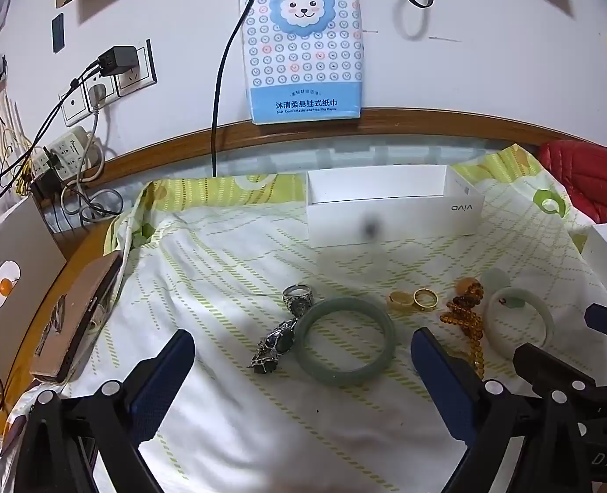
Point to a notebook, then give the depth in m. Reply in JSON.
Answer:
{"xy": [77, 317], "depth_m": 0.178}

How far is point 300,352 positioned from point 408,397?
7.9 cm

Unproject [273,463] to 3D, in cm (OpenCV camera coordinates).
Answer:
(-1.7, 12.1, 11.4)

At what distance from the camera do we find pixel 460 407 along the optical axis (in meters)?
0.063

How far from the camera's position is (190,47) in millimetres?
318

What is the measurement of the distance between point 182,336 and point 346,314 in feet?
0.421

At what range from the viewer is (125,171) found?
403 mm

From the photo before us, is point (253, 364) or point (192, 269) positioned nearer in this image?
point (253, 364)

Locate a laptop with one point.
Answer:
[1, 282]

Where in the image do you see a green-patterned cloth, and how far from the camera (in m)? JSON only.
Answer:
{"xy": [224, 273], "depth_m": 0.250}

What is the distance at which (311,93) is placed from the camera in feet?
0.992

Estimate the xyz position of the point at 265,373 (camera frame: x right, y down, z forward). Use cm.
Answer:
(-2.6, 8.5, 16.5)

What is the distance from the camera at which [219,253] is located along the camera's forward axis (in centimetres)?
27.6

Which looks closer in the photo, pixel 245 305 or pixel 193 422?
pixel 193 422

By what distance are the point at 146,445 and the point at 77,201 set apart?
54.3 cm

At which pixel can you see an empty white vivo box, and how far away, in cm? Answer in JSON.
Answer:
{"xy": [390, 210], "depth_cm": 24.0}

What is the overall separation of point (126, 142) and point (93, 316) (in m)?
0.375

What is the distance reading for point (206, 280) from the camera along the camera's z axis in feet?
0.804

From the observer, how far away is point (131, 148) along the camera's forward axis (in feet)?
1.377

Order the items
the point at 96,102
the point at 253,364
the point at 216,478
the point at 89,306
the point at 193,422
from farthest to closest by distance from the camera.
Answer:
the point at 96,102 → the point at 89,306 → the point at 253,364 → the point at 193,422 → the point at 216,478

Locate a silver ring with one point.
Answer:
[298, 297]

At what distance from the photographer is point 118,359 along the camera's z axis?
175 mm

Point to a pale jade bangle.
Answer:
(519,321)
